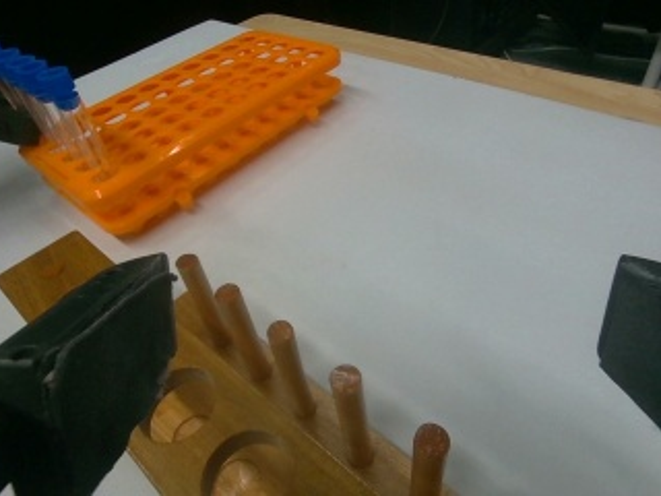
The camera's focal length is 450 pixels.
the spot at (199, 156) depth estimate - 340 mm
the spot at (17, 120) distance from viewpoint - 313 mm
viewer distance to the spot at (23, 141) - 323 mm
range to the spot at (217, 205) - 332 mm
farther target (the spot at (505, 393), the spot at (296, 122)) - The spot at (296, 122)
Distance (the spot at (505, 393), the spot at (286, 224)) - 172 mm
